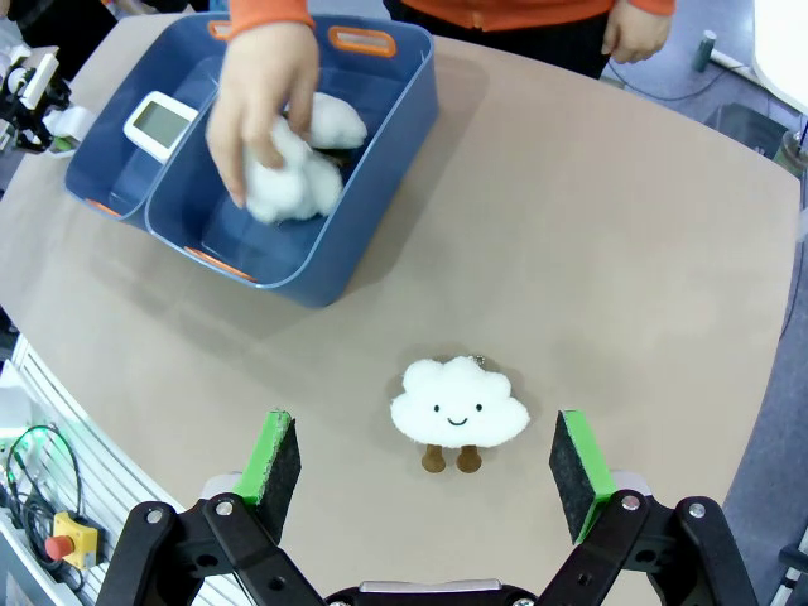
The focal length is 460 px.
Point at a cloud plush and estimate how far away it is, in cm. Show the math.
Location: (456, 404)
Opposite edges: (391, 405), (516, 400)
Size in pixels = sqrt((516 - 391)^2 + (405 - 400)^2) = 125 px
True size: about 9.7 cm
Distance = focal length * true size / size in pixels = 460 * 9.7 / 125 = 35.7 cm
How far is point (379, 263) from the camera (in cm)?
42.1
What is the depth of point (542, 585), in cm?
32.2
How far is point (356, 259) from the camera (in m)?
0.416
